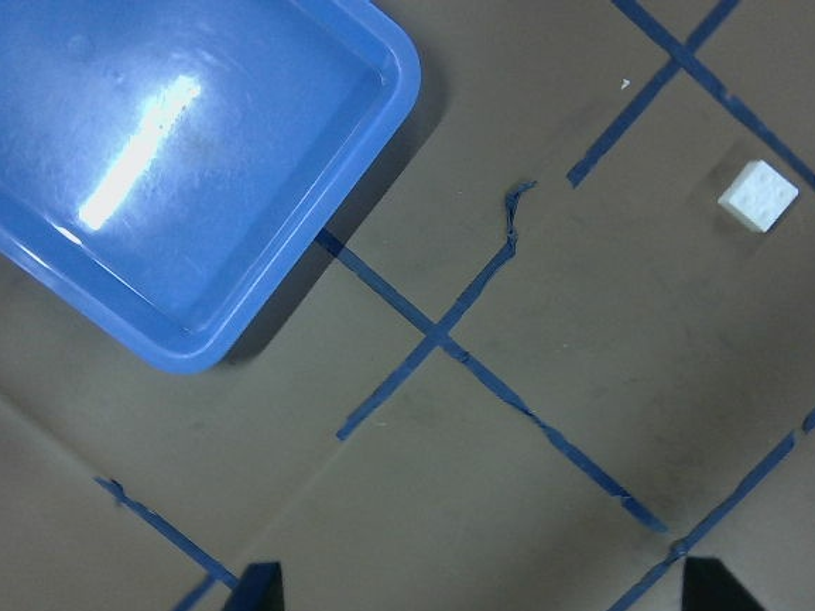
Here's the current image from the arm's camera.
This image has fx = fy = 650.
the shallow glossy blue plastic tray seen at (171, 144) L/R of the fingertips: Left
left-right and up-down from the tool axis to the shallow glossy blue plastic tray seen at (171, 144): 18 cm to the left / 16 cm up
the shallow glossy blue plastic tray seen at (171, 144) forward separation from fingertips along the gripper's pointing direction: 29 cm
